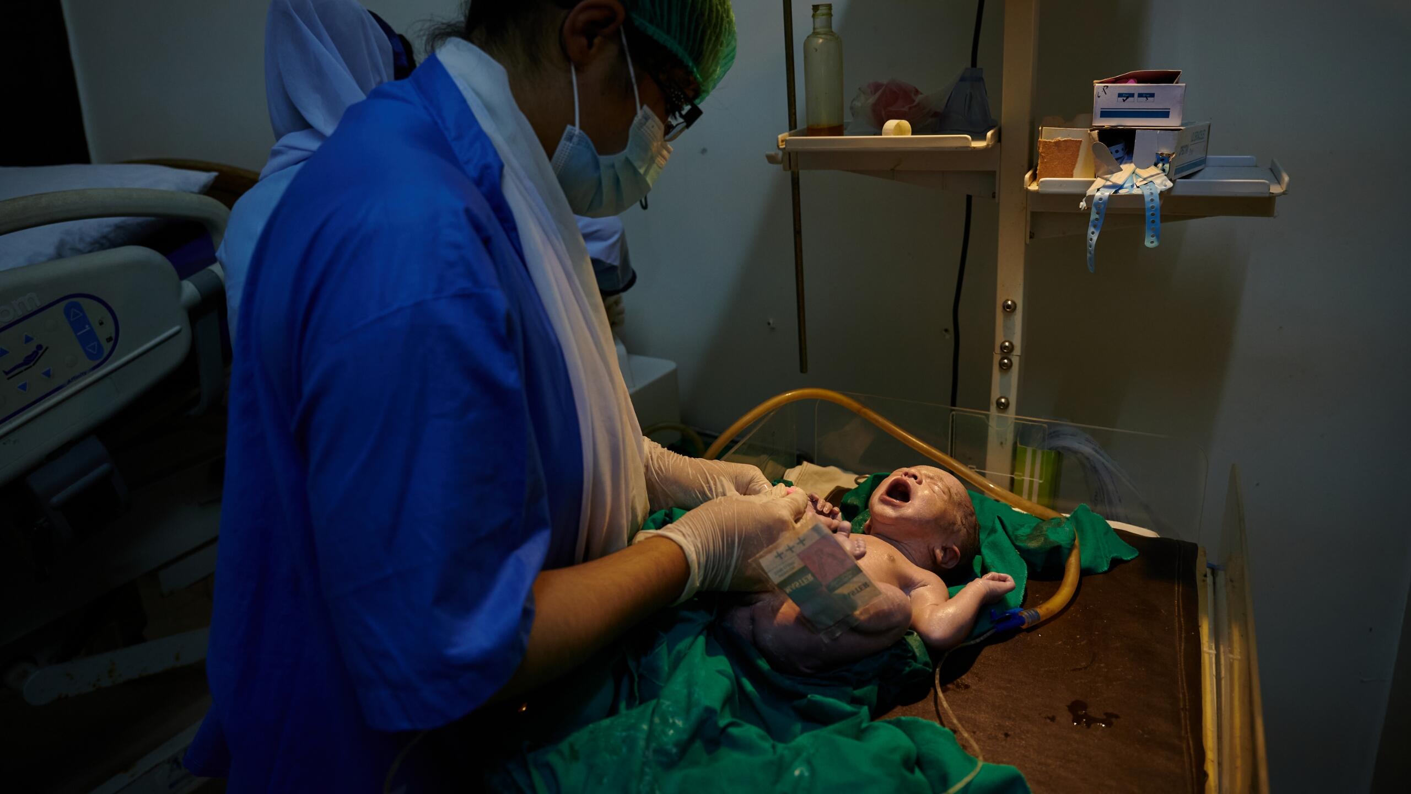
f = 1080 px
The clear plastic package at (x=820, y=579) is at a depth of 89.4 centimeters.
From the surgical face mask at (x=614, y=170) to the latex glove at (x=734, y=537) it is 32.7 centimeters.
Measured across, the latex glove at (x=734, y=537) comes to 8.2 centimeters.
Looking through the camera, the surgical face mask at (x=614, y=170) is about 87.7 centimeters away.
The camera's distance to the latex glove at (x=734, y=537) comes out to 93.6 centimeters.
